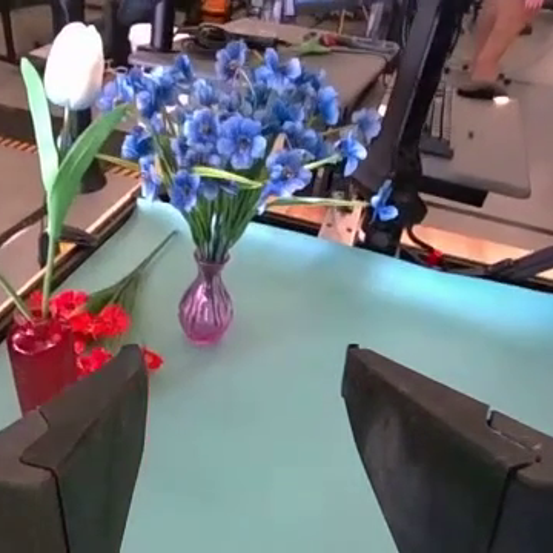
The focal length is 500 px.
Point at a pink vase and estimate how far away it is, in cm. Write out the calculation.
Pixel: (205, 304)
Edges: (180, 301), (231, 301)
Size in pixels = 231 - 180 = 51 px
True size ≈ 5.5 cm
Distance from the camera = focal length × true size / size in pixels = 500 × 5.5 / 51 = 53.9 cm
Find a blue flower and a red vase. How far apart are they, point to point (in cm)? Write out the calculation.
Blue flower: at (241, 145), depth ≈ 36.6 cm
Red vase: at (40, 338), depth ≈ 39.0 cm
Gap in the image plane ≈ 21.3 cm
Depth gap = 39.0 - 36.6 = 2.4 cm
Distance = √(gap in the image plane² + depth gap²) = √(21.3² + 2.4²) = 21.4 cm
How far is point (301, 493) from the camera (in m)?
0.425
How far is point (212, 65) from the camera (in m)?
0.989
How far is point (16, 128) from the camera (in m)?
3.174
